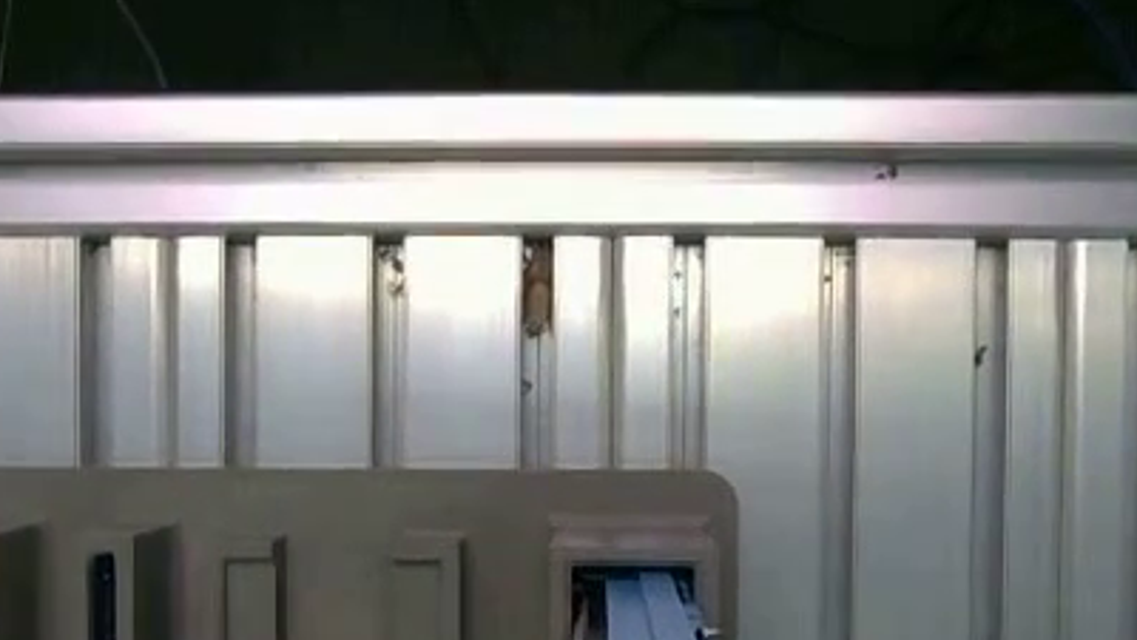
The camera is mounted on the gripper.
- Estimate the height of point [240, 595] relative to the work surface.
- 1.7cm.
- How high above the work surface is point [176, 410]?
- 0.0cm.
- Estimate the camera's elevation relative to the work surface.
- 30.1cm.
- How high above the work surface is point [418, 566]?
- 1.6cm.
